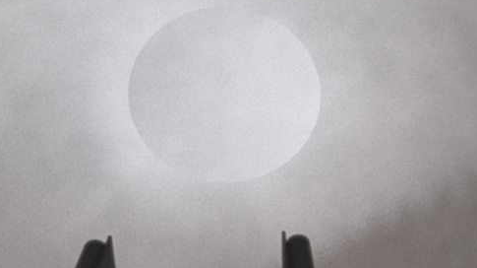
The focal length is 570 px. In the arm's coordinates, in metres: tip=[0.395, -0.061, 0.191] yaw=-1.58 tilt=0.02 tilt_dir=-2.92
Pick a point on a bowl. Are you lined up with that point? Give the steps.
Bowl: pixel (215, 100)
Spot straight below the gripper: (220, 54)
Offset right in the picture: about -0.002 m
Offset up in the picture: about -0.017 m
Picture right, in the arm's axes = (cos(yaw), sin(yaw)) = (cos(-1.58), sin(-1.58)) = (-0.009, -1.000)
Picture up, in the arm's axes = (-sin(yaw), cos(yaw)) = (1.000, -0.009)
Move = offset right * picture right + offset up * picture up = -0.002 * (-0.009, -1.000) + (-0.017) * (1.000, -0.009) = (-0.017, 0.002) m
Goal = tip + move = (0.395, -0.061) + (-0.017, 0.002) = (0.378, -0.059) m
Length of the move = sqrt((-0.017)^2 + 0.002^2) = 0.017 m
Lined up (within 0.02 m)? 0.017 < 0.02, so yes
